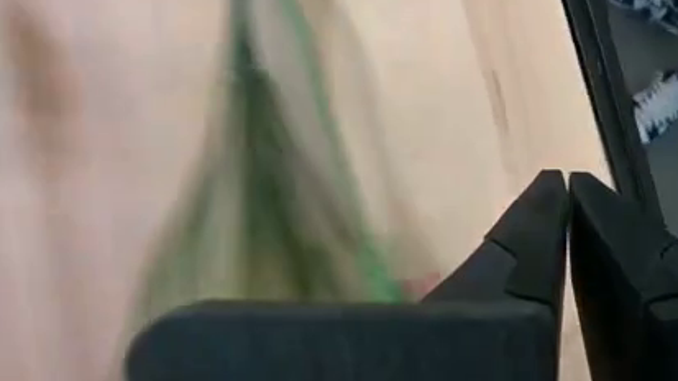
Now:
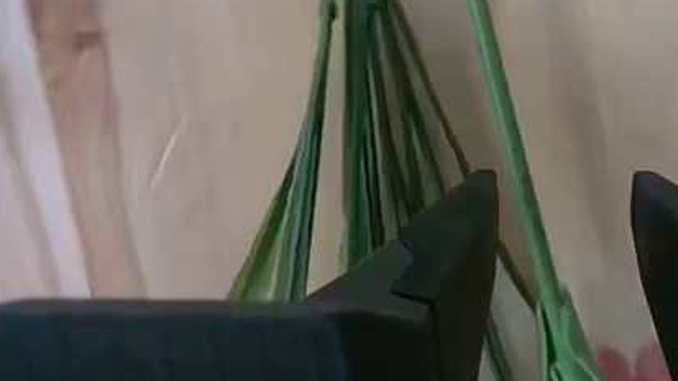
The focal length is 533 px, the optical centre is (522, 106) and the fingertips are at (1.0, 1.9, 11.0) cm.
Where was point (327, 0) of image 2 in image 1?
[229, 78]
